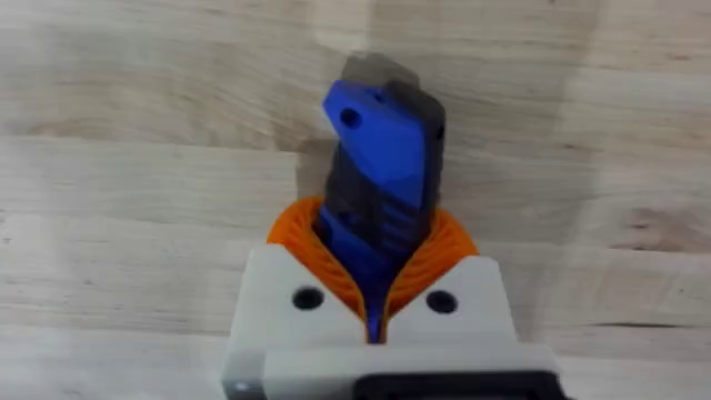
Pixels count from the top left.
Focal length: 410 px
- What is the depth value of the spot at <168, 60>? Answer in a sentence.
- Its depth is about 16.2 centimeters.
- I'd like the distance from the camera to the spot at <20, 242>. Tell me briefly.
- Roughly 21.7 centimeters.
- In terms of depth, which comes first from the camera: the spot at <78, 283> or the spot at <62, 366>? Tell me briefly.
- The spot at <78, 283>, I think.
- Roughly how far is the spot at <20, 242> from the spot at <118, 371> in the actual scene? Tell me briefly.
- 11.8 centimeters or so.
